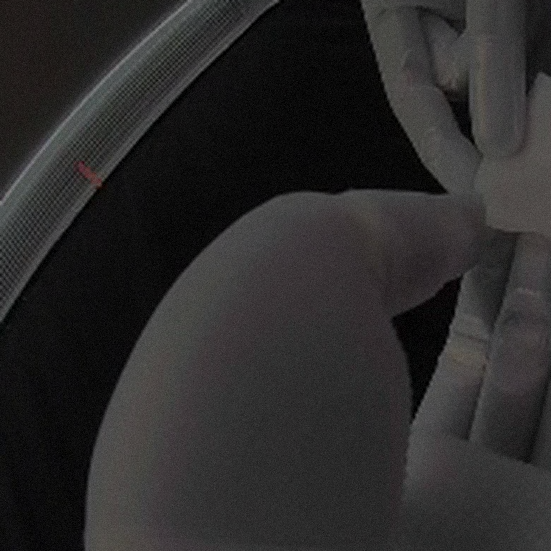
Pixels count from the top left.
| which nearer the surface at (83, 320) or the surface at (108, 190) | surface at (83, 320) |
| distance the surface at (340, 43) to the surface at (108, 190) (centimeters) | 85.0 |
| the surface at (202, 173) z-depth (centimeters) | 109.5 |
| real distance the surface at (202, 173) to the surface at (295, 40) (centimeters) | 50.5 |
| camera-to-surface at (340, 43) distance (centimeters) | 112.8 |
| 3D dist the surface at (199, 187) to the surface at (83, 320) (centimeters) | 44.3 |
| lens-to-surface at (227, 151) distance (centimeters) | 109.3 |
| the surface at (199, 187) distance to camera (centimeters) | 107.1 |
